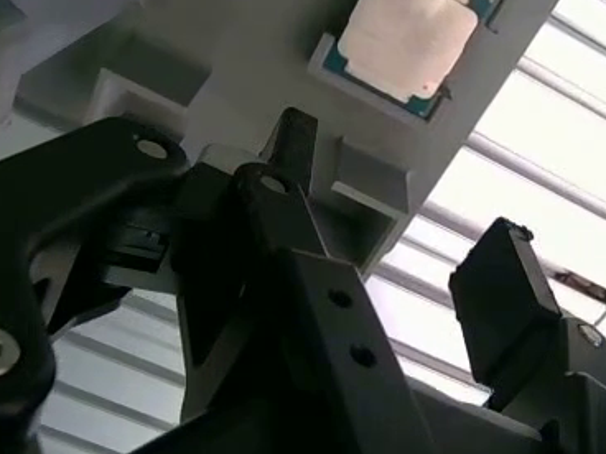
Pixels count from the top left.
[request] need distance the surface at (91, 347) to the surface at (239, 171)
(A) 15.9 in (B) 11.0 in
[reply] B
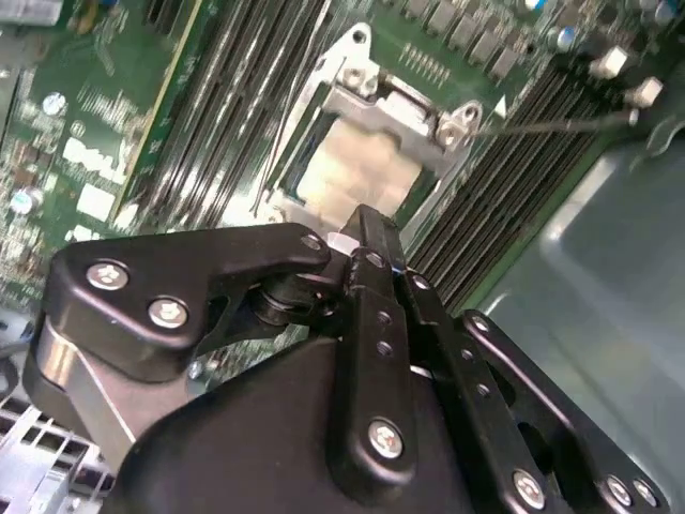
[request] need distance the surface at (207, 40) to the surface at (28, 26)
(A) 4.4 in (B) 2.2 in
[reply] B
